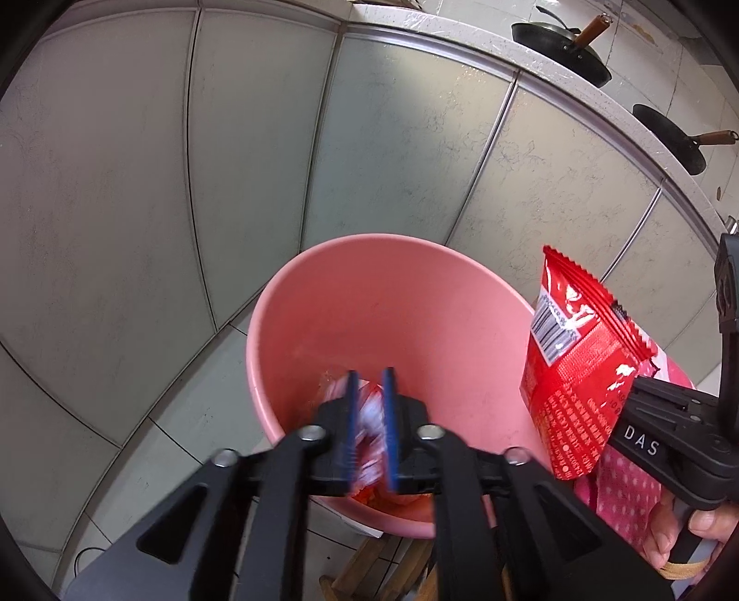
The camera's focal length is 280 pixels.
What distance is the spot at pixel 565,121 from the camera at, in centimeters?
I'd estimate 36.9 centimeters.
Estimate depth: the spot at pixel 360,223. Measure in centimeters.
Its depth is about 70.9 centimeters.
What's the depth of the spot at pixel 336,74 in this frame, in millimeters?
Roughly 474 millimeters.
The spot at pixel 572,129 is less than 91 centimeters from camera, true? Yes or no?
Yes.
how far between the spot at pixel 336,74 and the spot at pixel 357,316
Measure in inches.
About 22.1 inches, straight-line.
